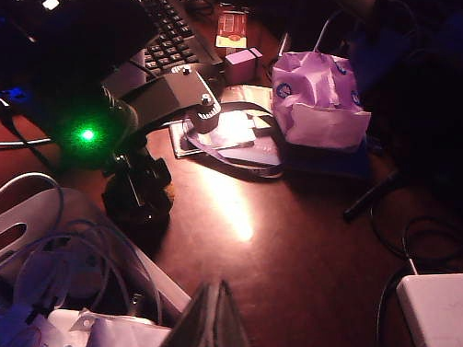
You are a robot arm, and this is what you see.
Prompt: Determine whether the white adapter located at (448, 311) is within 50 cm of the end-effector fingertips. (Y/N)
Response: Y

